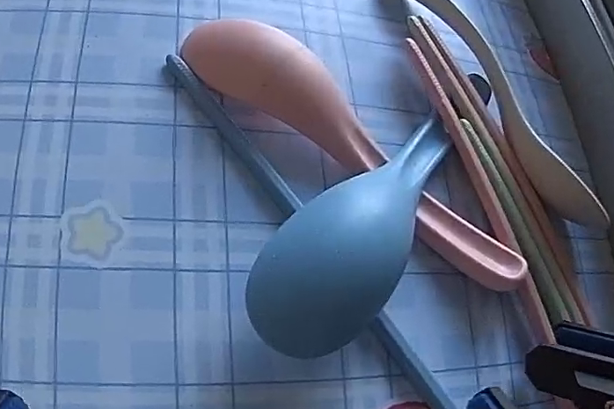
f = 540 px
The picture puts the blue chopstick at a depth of 0.181 m.
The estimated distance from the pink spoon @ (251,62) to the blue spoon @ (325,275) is 0.078 m.
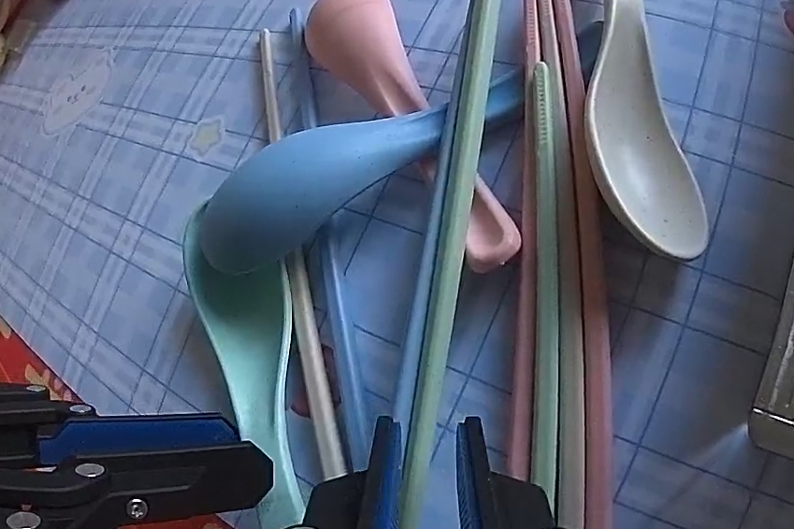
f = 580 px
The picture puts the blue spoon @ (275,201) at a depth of 0.165 m.
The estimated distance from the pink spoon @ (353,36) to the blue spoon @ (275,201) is 0.069 m.
